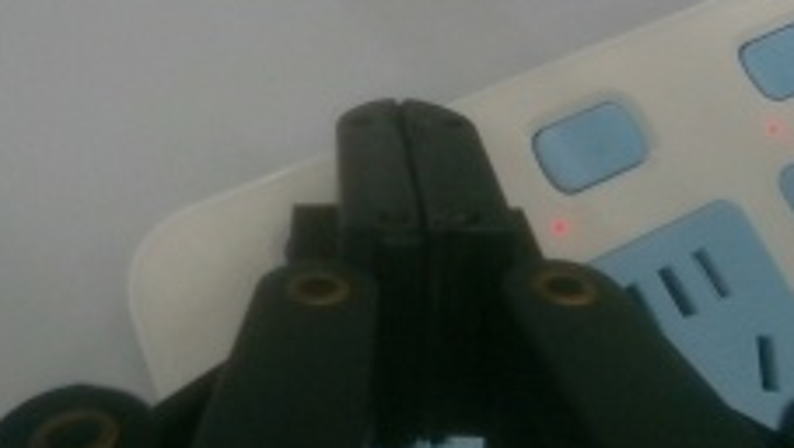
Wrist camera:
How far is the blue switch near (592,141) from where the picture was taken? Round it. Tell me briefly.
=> The blue switch near (592,141) has a depth from the camera of 12 centimeters.
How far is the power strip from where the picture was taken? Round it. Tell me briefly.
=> The power strip has a depth from the camera of 12 centimeters.
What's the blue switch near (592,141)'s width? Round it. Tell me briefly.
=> The real width of the blue switch near (592,141) is roughly 1 centimeter.
